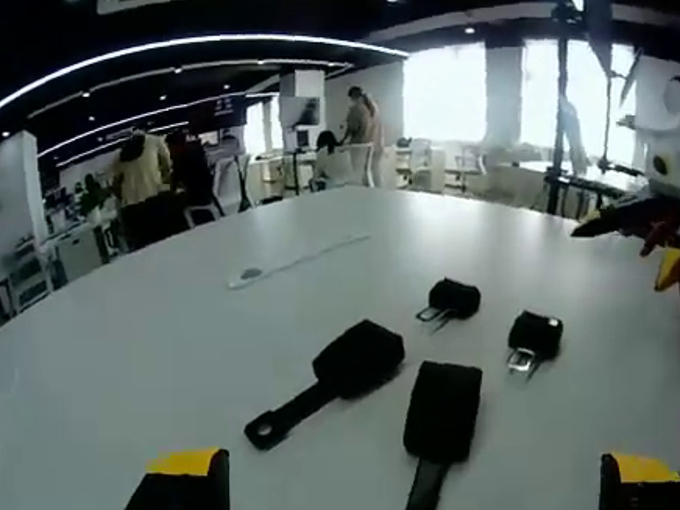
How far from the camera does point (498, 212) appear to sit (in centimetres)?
71.5

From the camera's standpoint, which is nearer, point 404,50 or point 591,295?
point 591,295

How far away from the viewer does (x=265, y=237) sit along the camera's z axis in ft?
2.079

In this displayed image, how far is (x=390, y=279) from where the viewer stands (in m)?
0.427

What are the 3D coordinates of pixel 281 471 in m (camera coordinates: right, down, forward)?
(-0.045, 0.136, 0.178)

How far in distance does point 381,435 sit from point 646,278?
50.9cm

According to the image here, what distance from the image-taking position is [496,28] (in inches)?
118.35

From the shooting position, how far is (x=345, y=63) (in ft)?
15.764

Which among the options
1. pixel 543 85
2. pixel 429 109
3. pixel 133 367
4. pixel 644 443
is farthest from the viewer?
pixel 429 109

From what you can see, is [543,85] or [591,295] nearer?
[591,295]

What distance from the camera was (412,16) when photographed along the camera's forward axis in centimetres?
330.7

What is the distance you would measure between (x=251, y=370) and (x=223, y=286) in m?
0.197

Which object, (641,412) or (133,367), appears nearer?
(641,412)

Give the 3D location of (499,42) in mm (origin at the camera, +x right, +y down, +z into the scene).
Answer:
(1710, -2655, 3043)

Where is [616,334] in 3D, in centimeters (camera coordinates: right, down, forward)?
(30.0, 8.1, 25.9)

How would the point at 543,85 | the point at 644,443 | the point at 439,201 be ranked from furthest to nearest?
the point at 543,85 → the point at 439,201 → the point at 644,443

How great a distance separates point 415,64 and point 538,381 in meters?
4.827

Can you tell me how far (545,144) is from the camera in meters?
2.933

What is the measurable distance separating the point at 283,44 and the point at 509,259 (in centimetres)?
494.2

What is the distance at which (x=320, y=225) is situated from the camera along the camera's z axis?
26.91 inches

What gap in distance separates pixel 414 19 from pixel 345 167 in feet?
7.865

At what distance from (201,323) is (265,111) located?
583.2 centimetres

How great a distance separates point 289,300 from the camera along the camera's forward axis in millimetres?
394
